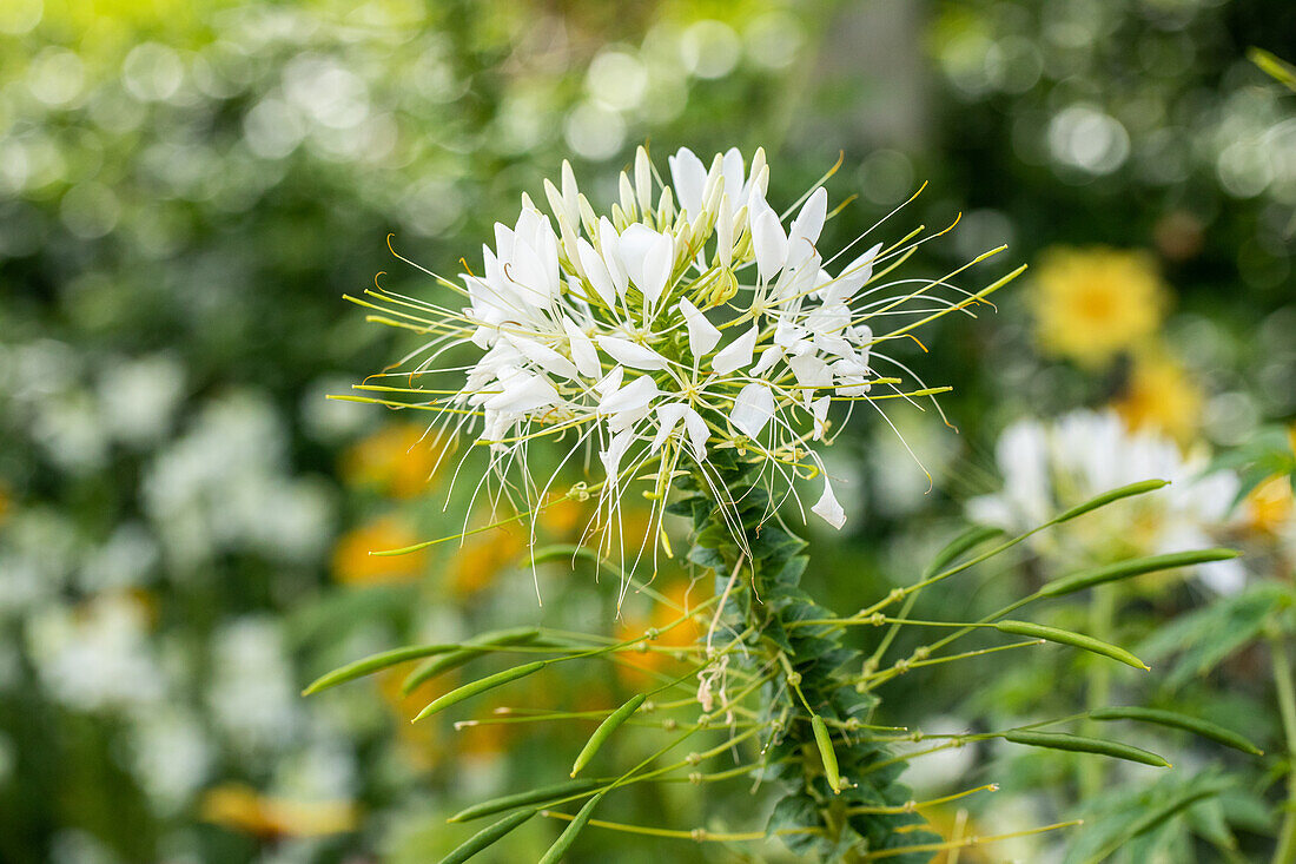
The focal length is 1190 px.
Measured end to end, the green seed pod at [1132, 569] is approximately five centimetres.
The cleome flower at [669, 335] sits thirty-one centimetres from the camera.
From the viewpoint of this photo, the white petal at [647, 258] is twenty-nine centimetres away.
